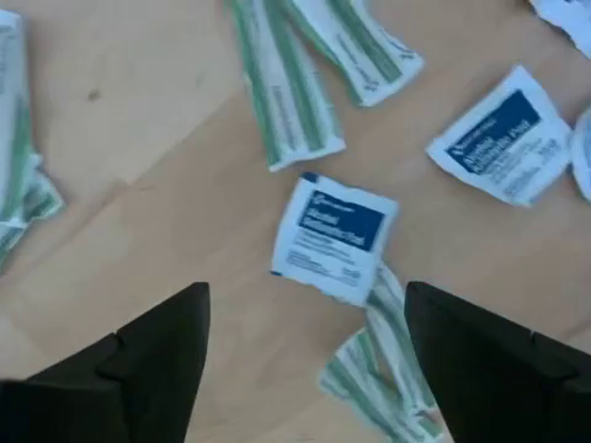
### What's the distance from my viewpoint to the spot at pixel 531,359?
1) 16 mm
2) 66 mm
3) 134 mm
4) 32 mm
2)

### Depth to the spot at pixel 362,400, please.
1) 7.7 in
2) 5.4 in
1)

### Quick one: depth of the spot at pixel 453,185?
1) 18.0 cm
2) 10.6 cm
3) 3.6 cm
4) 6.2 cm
1)

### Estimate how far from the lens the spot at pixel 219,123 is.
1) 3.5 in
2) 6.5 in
2)

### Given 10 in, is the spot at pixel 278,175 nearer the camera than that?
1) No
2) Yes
2)

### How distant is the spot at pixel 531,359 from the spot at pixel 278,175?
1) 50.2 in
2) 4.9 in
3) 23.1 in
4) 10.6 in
2)

